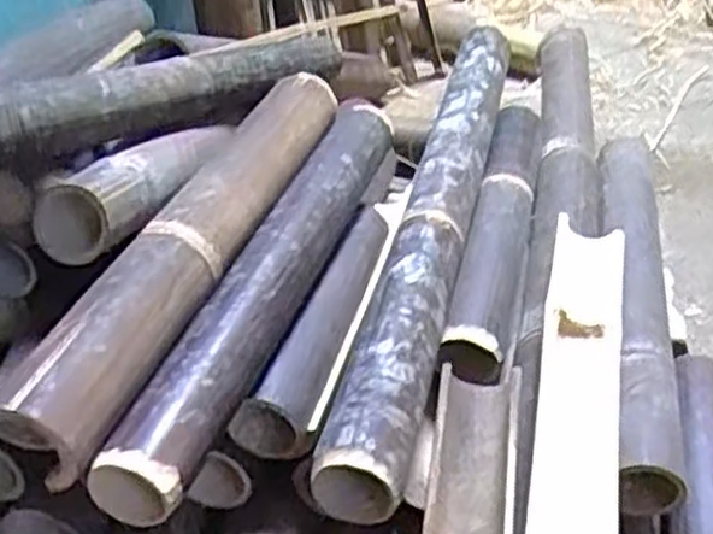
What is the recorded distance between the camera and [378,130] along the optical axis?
869 millimetres

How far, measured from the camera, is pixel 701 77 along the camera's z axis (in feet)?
4.587

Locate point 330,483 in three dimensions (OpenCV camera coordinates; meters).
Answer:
(-0.017, 0.142, 0.601)

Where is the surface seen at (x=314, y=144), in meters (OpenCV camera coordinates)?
(-0.038, -0.113, 0.841)

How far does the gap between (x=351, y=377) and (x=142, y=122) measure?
0.280 m

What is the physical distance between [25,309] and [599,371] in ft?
1.567

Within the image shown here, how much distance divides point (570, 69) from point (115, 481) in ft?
2.685

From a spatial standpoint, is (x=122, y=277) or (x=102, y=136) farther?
(x=102, y=136)

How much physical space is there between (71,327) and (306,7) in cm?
112.4

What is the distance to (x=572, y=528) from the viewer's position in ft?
2.072

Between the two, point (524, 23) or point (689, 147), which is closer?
point (689, 147)

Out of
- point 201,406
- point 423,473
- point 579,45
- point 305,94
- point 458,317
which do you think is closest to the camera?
point 201,406

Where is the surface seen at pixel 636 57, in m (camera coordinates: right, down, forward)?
(0.457, -0.342, 1.476)

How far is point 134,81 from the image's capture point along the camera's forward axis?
0.739 meters

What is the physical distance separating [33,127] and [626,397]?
48.8 centimetres

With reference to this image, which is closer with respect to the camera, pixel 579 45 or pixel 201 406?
pixel 201 406

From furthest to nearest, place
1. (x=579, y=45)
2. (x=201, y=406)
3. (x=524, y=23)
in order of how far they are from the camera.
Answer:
(x=524, y=23)
(x=579, y=45)
(x=201, y=406)

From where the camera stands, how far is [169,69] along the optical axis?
80.4 centimetres

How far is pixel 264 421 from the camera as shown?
0.677 meters

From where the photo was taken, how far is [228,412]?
59.8 cm

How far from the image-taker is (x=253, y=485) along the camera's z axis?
692 mm

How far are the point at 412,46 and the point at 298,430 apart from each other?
0.914m

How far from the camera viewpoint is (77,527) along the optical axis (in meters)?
0.715
